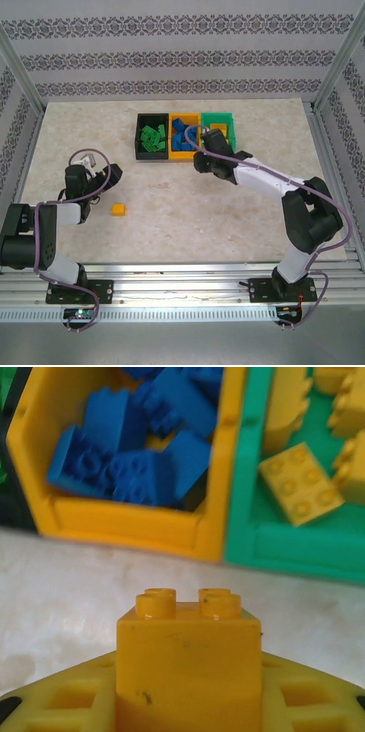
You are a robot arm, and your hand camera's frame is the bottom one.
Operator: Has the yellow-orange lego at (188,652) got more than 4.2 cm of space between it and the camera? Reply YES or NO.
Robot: YES
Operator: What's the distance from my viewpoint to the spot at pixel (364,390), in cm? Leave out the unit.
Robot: 18.4
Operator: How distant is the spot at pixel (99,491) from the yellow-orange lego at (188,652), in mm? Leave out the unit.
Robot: 143
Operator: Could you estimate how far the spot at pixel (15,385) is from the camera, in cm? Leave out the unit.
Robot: 17.1
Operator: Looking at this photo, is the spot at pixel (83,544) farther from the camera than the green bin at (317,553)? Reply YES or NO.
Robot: YES
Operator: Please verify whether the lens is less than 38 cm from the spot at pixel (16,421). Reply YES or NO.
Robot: YES
